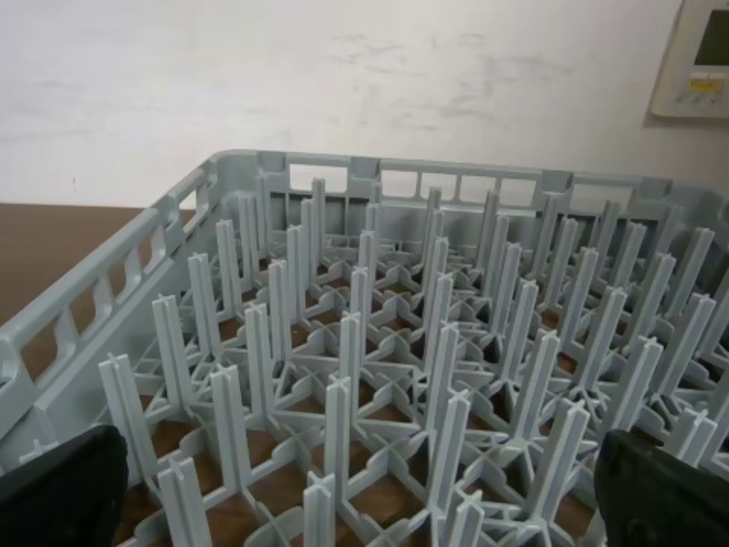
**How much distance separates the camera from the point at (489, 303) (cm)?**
Estimated at 43.2 centimeters.

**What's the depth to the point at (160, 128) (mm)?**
The depth is 594 millimeters.

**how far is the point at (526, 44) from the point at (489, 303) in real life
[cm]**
Looks like 31.6 centimeters.

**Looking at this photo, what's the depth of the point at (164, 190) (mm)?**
That's 630 millimeters.

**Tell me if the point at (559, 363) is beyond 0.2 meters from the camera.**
Yes

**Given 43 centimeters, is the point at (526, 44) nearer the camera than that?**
No

